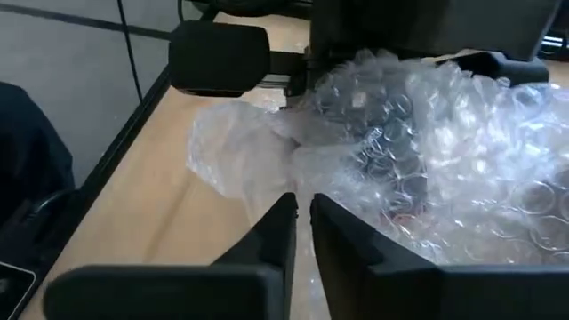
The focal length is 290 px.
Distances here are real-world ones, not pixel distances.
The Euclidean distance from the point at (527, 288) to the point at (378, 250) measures 3 cm.
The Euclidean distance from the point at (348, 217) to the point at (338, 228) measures 1 cm.
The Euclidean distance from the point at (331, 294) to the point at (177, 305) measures 5 cm.
